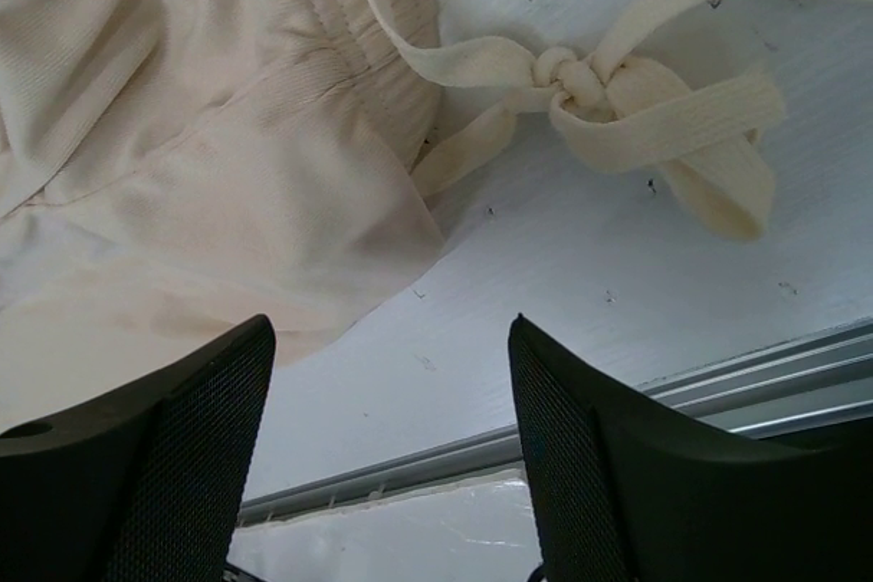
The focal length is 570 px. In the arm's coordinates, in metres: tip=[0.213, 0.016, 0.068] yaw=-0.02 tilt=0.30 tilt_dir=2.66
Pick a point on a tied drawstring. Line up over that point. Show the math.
Tied drawstring: pixel (606, 131)
Going straight down, the gripper lands at: (419, 253)
Offset right in the image: about 0.043 m
Offset up in the image: about 0.051 m
Image right, in the arm's axes = (cos(yaw), sin(yaw)) = (cos(-0.02), sin(-0.02)) = (1.000, -0.020)
Image up, in the arm's axes = (-sin(yaw), cos(yaw)) = (0.020, 1.000)
Move = offset right * image right + offset up * image up = 0.043 * (1.000, -0.020) + 0.051 * (0.020, 1.000) = (0.044, 0.050) m
New position = tip + move = (0.213, 0.016) + (0.044, 0.050) = (0.257, 0.066) m
Distance to move = sqrt(0.044^2 + 0.050^2) = 0.067 m
Lined up before moving (within 0.02 m)? 0.067 >= 0.02, so no
